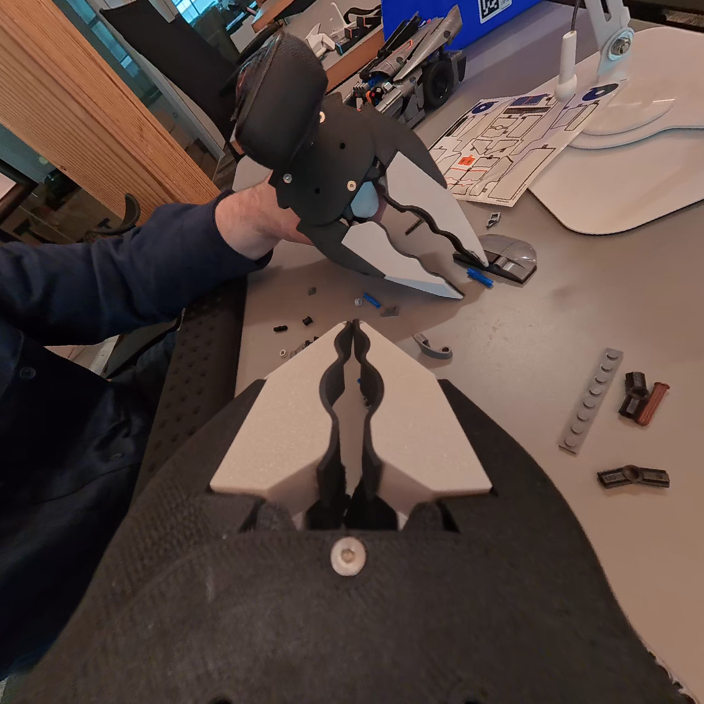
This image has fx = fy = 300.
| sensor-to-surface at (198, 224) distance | 32.7 cm. |
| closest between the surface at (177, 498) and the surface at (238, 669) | The surface at (238, 669). |
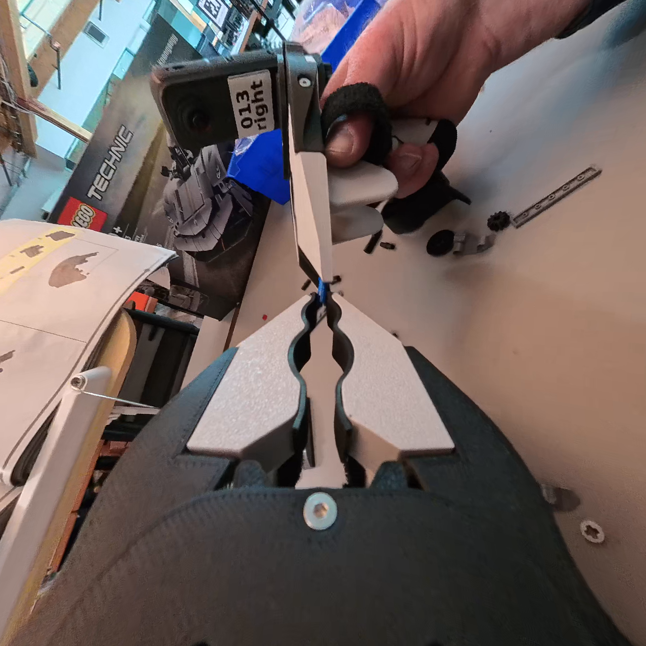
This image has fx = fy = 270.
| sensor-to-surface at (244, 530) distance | 4.7 cm. |
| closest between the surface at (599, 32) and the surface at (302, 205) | The surface at (302, 205). |
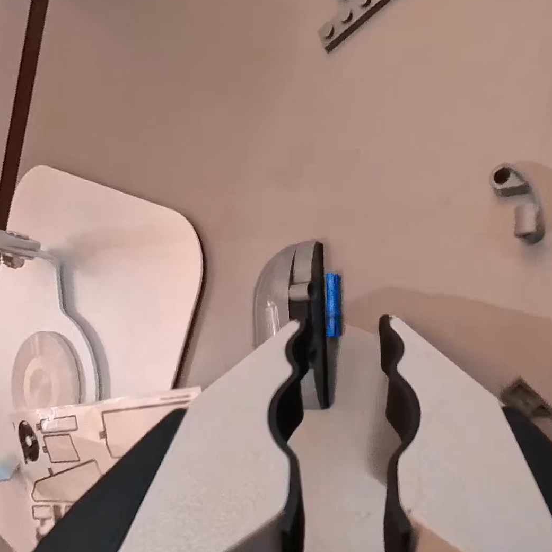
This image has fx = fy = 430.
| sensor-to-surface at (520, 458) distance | 6.9 cm. |
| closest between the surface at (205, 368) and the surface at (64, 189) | The surface at (205, 368). |
